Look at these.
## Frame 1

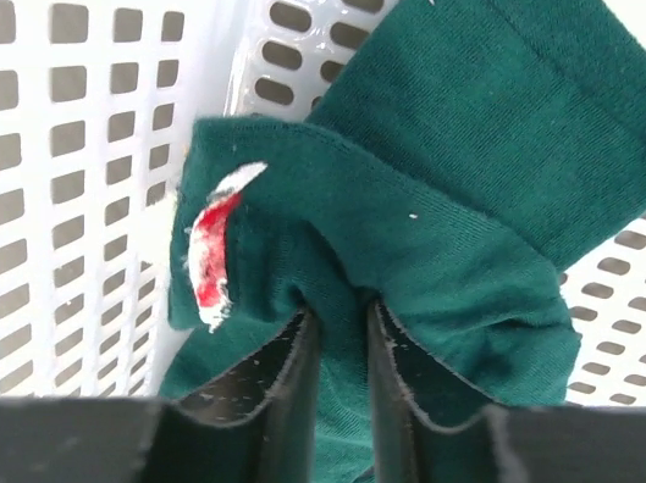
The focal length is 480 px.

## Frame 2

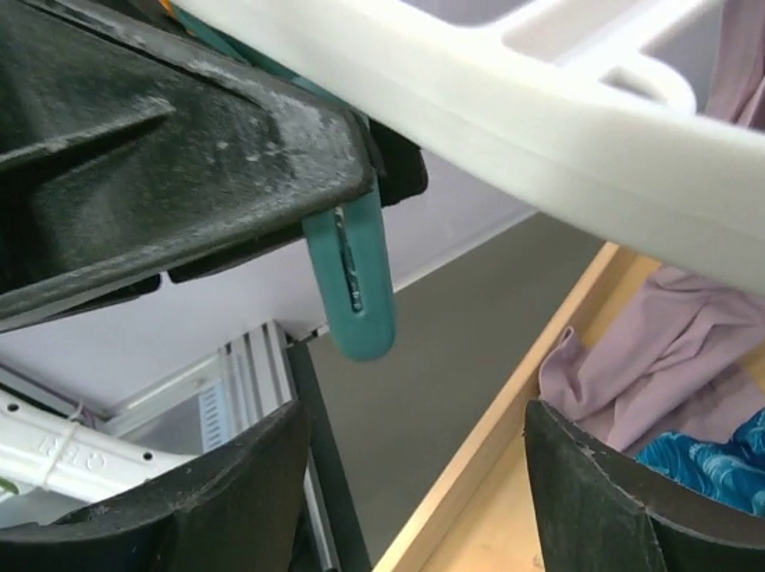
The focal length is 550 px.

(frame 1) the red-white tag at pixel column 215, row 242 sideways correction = left by 3.5 cm
